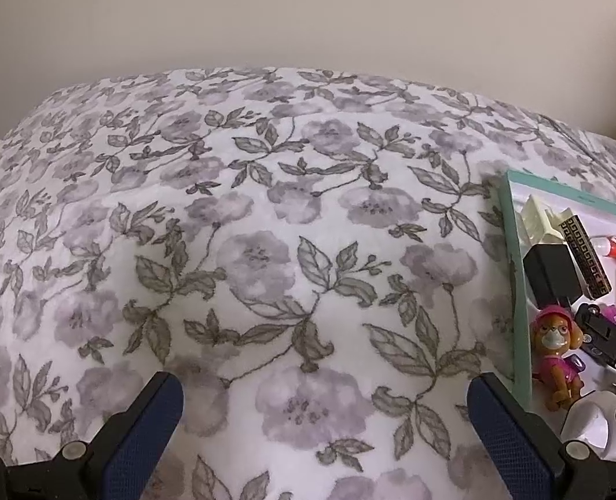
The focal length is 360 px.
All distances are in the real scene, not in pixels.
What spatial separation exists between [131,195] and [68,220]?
0.283 ft

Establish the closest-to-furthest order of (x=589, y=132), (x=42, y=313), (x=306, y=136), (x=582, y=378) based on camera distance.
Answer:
(x=582, y=378)
(x=42, y=313)
(x=306, y=136)
(x=589, y=132)

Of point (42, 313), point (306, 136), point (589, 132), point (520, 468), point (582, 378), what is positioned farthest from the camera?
point (589, 132)

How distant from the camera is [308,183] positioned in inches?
13.99

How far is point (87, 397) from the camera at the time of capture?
0.22 metres

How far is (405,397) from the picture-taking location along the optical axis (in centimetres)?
22.1

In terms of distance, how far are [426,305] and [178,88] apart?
51.5 cm

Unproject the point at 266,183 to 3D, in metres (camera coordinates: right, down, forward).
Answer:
(-0.042, -0.068, 0.358)

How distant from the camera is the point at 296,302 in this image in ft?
0.89

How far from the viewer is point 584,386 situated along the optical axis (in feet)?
0.68

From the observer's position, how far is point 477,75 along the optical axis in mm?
475

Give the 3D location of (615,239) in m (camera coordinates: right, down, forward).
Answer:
(0.324, -0.019, 0.273)

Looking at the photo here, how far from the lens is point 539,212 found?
28.2cm

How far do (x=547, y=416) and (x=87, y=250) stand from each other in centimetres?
43.6

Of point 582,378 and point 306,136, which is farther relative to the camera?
point 306,136

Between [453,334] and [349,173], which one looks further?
[349,173]

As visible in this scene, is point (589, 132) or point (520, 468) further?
point (589, 132)

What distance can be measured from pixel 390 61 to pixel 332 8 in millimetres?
127

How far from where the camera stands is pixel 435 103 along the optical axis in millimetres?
459

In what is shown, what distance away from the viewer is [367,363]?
23.8 cm

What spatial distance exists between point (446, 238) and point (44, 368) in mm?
379

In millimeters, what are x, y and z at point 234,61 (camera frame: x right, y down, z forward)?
(-133, -338, 564)

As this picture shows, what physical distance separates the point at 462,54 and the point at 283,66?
296 millimetres
